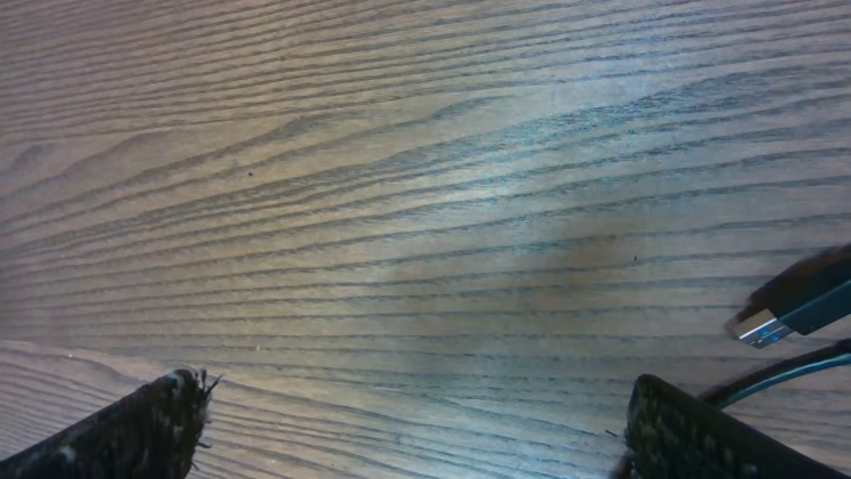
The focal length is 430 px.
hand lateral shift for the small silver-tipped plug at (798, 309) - 4.4 in right.
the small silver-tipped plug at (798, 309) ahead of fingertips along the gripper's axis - 1.4 in.
